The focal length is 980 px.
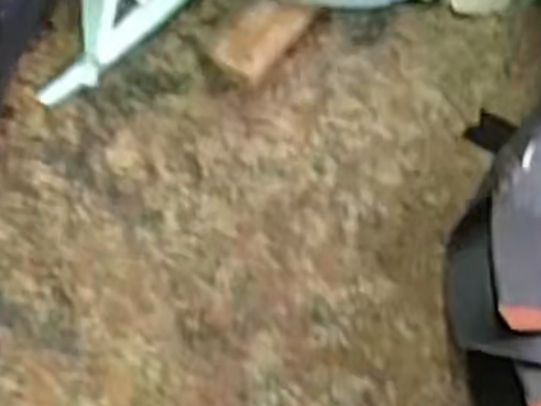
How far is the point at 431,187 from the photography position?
0.37 m

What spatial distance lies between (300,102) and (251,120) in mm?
21

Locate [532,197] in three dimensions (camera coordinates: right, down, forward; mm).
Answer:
(92, -2, 349)

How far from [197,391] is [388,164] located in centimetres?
11.2

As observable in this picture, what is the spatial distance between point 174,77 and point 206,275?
3.24 inches

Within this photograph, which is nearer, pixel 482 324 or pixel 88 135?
pixel 482 324

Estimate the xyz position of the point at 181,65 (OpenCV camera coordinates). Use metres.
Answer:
(-0.035, -0.055, 0.389)

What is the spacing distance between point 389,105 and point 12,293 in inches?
6.33

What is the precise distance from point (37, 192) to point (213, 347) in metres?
0.09

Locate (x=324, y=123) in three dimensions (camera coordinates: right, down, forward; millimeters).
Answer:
(21, -31, 382)

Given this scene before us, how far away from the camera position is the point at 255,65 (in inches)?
14.25

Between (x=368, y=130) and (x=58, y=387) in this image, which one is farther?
(x=368, y=130)

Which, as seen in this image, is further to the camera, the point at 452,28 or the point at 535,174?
the point at 452,28

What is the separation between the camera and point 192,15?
0.40m

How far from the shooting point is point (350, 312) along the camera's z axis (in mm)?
357

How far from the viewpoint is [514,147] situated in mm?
354

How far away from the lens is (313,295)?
1.175ft

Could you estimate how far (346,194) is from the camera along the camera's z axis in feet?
1.22

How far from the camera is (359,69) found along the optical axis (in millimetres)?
390

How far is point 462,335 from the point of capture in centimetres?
34.4

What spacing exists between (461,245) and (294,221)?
0.06 metres
